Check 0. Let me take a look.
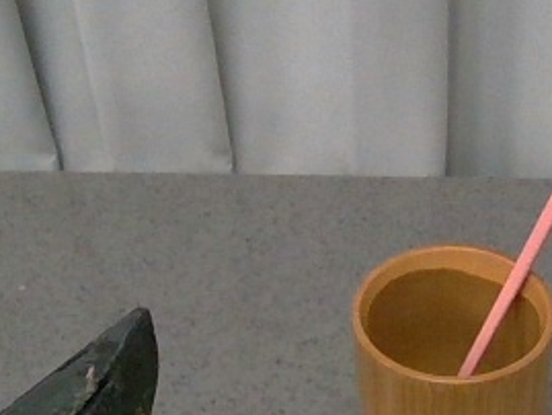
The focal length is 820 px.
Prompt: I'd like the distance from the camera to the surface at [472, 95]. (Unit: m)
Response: 0.635m

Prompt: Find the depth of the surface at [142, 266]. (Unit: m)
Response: 0.579m

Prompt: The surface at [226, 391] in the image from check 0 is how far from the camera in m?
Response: 0.477m

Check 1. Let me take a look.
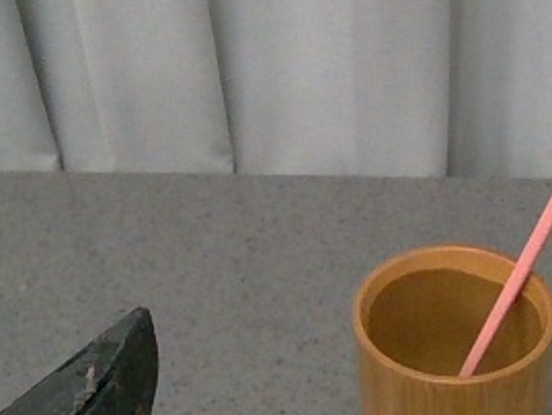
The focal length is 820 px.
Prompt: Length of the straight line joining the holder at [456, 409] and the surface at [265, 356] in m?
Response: 0.205m

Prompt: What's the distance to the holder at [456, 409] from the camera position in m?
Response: 0.305m

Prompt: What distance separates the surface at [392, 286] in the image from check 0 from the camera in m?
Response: 0.351m

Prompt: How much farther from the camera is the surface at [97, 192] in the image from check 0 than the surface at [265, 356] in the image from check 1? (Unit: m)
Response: 0.163m

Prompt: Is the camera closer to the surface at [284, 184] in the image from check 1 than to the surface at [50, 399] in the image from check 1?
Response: nope

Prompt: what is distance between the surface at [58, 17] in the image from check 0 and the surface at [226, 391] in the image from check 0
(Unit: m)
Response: 0.315m

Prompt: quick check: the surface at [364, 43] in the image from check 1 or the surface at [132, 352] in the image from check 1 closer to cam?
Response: the surface at [132, 352] in the image from check 1

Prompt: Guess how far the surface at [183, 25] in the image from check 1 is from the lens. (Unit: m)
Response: 0.595m

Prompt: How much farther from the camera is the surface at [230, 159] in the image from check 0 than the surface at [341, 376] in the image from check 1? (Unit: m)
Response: 0.195m

